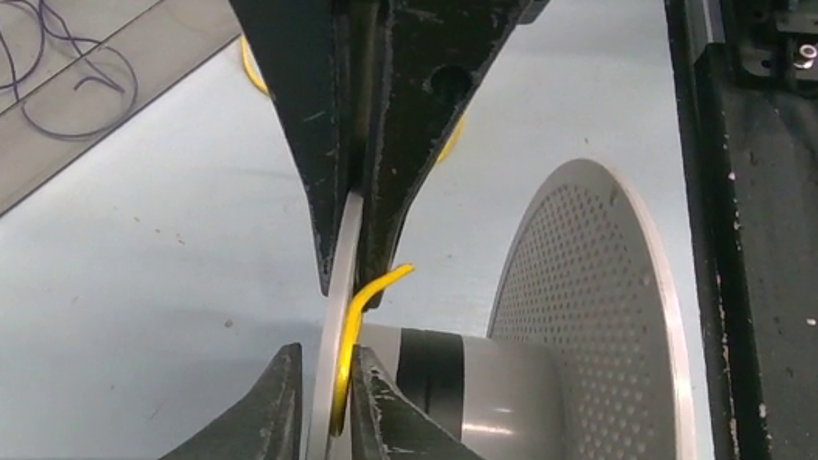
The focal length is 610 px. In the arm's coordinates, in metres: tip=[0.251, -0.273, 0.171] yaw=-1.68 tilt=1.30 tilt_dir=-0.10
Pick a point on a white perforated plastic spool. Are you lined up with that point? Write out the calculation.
White perforated plastic spool: pixel (587, 291)
Going straight down, the gripper lands at: (346, 455)
Gap right in the picture ≈ 0.069 m
Gap up in the picture ≈ 0.020 m
Picture right, in the arm's axes = (cos(yaw), sin(yaw)) = (cos(-1.68), sin(-1.68)) = (-0.109, -0.994)
Picture up, in the arm's axes = (-sin(yaw), cos(yaw)) = (0.994, -0.109)
Move = gap right × picture right + gap up × picture up = 0.069 × (-0.109, -0.994) + 0.020 × (0.994, -0.109) = (0.012, -0.071) m
Goal = tip + move = (0.251, -0.273) + (0.012, -0.071) = (0.263, -0.344) m
Distance to move = √(0.012² + (-0.071)²) = 0.072 m
Lined up (within 0.02 m)? 0.072 ≥ 0.02, so no
